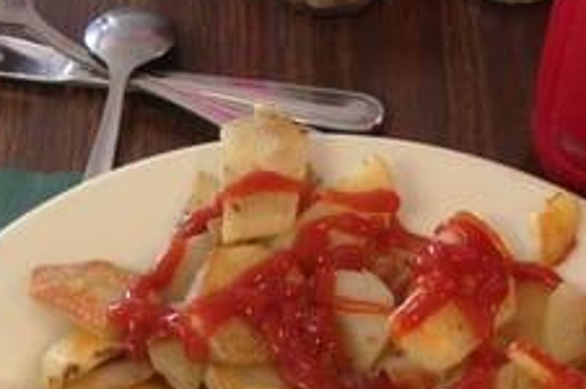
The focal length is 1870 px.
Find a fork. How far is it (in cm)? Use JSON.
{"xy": [169, 86], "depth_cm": 65.3}
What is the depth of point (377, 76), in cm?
67.5
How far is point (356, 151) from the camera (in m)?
0.58
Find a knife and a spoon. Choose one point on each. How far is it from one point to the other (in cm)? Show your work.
Knife: at (68, 71), depth ~ 66.2 cm
Spoon: at (120, 63), depth ~ 66.0 cm
Offset across the image ~ 1.9 cm
Depth offset = 66.2 - 66.0 = 0.2 cm
Total distance = sqrt(offset across the image**2 + depth offset**2) = sqrt(1.9**2 + 0.2**2) = 1.9 cm
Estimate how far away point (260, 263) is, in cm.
54.6
